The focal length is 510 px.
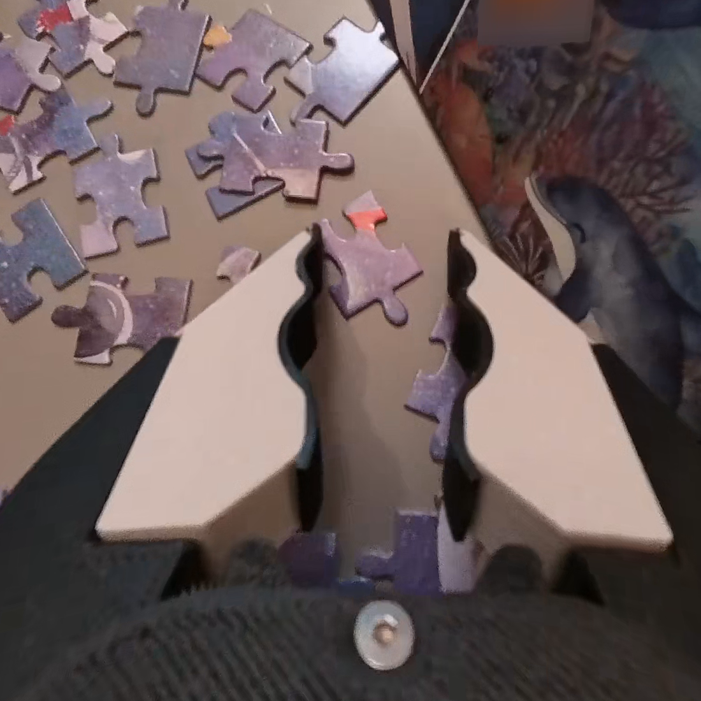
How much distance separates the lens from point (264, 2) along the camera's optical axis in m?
0.168

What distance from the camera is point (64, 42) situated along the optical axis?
0.173 meters

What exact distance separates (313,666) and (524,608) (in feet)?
0.070

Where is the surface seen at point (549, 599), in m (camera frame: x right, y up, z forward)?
(0.021, -0.025, 0.056)

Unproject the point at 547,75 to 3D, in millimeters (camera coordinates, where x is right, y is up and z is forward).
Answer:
(45, 63, 106)

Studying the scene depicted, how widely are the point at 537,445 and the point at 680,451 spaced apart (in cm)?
2.0

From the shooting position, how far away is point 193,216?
0.162 metres

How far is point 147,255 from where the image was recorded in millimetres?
162

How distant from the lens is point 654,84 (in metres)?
0.085

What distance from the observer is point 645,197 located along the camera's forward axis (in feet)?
0.315

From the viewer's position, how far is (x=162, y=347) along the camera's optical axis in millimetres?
94

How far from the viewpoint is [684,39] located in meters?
0.077

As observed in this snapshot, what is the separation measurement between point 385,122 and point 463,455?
0.402 feet

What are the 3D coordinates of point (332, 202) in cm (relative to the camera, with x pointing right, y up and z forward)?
(-0.5, 4.8, 15.7)

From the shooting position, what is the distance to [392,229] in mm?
154
